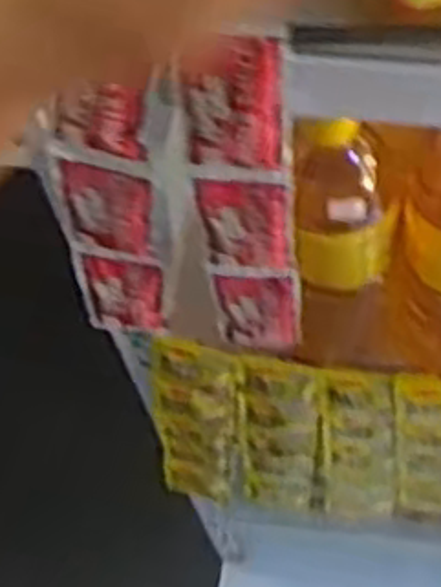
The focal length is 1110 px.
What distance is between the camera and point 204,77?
21.21 inches

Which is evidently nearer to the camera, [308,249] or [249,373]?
[308,249]

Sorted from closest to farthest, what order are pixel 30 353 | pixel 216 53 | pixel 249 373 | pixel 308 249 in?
pixel 216 53 < pixel 308 249 < pixel 249 373 < pixel 30 353

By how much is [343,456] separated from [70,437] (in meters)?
0.368

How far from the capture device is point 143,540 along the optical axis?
1337 millimetres

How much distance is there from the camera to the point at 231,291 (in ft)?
2.417

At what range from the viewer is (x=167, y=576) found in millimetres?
1361

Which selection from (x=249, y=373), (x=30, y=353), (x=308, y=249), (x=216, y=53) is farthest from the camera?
(x=30, y=353)

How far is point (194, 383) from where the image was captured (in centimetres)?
90.0

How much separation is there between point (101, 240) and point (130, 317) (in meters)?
0.098

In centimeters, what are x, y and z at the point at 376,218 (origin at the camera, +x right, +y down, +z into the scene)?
(9.7, -4.7, 68.9)

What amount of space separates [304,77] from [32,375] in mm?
716

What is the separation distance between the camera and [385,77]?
547mm

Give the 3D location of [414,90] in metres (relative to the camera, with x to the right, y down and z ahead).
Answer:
(0.099, -0.103, 0.555)

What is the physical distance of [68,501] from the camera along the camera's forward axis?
4.200 feet

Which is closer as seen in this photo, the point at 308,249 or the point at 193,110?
the point at 193,110

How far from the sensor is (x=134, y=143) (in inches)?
22.82

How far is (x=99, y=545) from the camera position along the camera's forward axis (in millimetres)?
1311

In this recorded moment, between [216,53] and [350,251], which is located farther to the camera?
[350,251]

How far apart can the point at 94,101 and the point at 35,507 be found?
788 millimetres

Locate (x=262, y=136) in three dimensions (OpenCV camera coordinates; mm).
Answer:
(21, -80, 560)

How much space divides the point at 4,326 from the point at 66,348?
84mm

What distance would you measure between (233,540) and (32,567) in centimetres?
29.3
